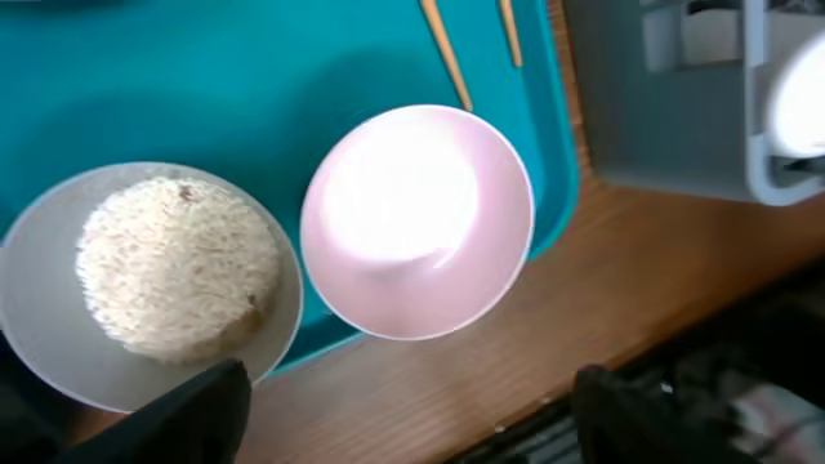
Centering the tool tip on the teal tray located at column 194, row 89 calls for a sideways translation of 10.9 centimeters left.
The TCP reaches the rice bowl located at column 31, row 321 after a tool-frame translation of 16.4 centimeters left, 4.0 centimeters down and 7.2 centimeters forward.
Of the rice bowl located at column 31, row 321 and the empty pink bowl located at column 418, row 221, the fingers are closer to the empty pink bowl.
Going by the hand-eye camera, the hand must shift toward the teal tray up.
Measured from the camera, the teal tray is 20.6 centimeters away.
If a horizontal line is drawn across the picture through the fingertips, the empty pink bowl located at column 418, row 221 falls above it.
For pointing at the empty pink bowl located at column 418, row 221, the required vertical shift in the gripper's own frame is down.
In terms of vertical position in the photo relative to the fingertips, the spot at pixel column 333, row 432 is further down.
